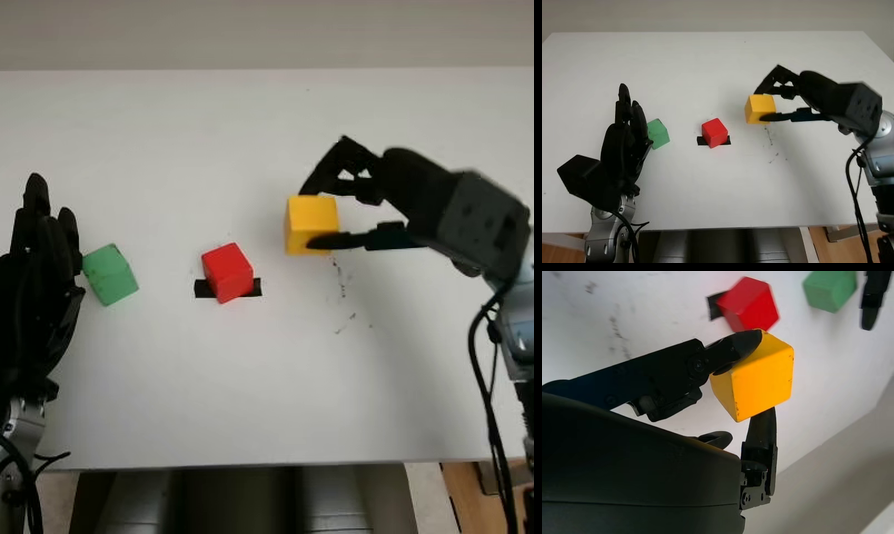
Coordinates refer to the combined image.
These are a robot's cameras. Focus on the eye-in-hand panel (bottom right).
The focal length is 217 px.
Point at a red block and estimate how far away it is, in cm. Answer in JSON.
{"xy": [750, 302], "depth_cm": 22.3}
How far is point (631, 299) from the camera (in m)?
0.207
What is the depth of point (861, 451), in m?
0.932
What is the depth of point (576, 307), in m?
0.188
